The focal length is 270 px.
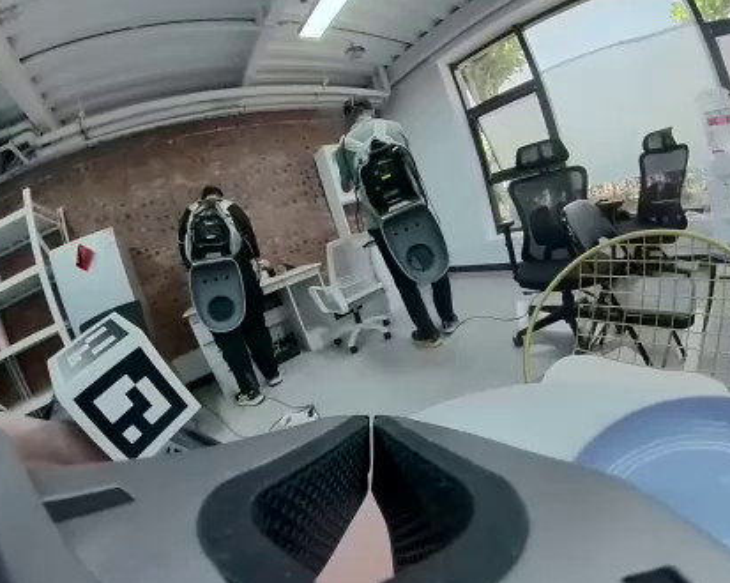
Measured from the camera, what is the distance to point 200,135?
219.0cm

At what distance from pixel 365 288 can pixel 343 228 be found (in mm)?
1105

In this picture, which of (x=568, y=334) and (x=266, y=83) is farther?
(x=266, y=83)

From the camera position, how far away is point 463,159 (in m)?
2.73

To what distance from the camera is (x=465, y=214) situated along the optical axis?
2.99 m

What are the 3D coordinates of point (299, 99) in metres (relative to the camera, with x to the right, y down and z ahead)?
(-0.711, -2.043, 2.455)

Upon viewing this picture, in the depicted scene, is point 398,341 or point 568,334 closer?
point 568,334

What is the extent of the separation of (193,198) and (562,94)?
364.2cm

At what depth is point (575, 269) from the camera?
1.09 metres

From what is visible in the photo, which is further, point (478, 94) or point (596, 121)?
point (478, 94)

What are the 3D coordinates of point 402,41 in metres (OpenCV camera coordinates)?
(0.396, -2.797, 2.311)

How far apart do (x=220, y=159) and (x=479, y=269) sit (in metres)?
3.14

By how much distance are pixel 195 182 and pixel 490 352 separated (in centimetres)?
285.1

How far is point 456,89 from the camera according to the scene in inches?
101.22

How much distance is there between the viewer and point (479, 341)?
1642mm

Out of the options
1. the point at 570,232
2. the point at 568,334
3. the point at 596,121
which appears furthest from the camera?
the point at 596,121

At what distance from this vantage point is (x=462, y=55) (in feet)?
7.61

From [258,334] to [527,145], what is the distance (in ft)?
7.39

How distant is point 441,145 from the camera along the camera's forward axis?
287.2 centimetres

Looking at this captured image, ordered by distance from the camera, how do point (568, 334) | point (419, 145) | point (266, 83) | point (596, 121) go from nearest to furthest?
point (568, 334)
point (596, 121)
point (266, 83)
point (419, 145)

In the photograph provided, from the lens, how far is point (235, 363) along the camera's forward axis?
1.71 meters

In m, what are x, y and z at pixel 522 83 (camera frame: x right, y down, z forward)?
(1.577, -2.098, 2.039)

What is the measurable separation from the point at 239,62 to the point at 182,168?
1.18m
